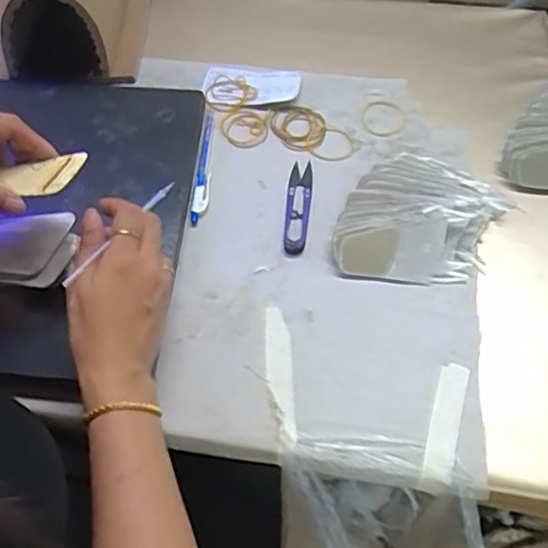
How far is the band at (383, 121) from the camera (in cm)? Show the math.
Edges: (360, 119), (406, 119)
Actual size parallel to the image plane ≈ 4.7 cm
Apparent size = 406 − 360 = 46 px
Focal length ≈ 610 px
Depth = focal length × actual size ÷ apparent size = 610 × 4.7 ÷ 46 = 62.3 cm
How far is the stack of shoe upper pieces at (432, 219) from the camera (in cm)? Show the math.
Edges: (342, 208), (511, 207)
Actual size parallel to the image plane ≈ 14.5 cm
Apparent size = √((511 − 342)² + (208 − 207)²) = 169 px
Depth = focal length × actual size ÷ apparent size = 610 × 14.5 ÷ 169 = 52.3 cm
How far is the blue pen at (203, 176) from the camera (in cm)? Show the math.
Edges: (211, 112), (194, 227)
Actual size parallel to the image plane ≈ 11.1 cm
Apparent size = √((211 − 194)² + (227 − 112)²) = 116 px
Depth = focal length × actual size ÷ apparent size = 610 × 11.1 ÷ 116 = 58.4 cm
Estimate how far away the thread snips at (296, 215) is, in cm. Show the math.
Edges: (297, 162), (288, 256)
Actual size parallel to the image plane ≈ 8.6 cm
Apparent size = √((297 − 288)² + (256 − 162)²) = 94 px
Depth = focal length × actual size ÷ apparent size = 610 × 8.6 ÷ 94 = 55.8 cm
